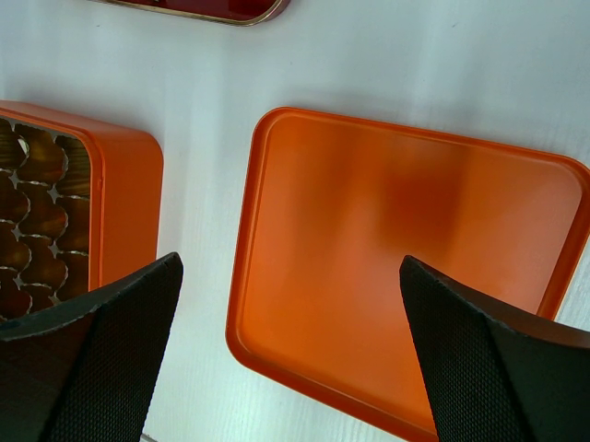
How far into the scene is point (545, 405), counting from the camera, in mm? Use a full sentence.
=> The camera is separated from point (545, 405) by 64 millimetres.
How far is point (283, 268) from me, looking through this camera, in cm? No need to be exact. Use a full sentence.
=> Point (283, 268) is at a depth of 25 centimetres.
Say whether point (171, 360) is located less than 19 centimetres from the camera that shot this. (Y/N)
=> N
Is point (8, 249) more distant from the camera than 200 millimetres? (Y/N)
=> Y
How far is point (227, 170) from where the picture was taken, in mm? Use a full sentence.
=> The distance between the lens and point (227, 170) is 250 millimetres.
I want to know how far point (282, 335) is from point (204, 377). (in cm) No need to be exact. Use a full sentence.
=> The distance of point (282, 335) from point (204, 377) is about 9 centimetres.
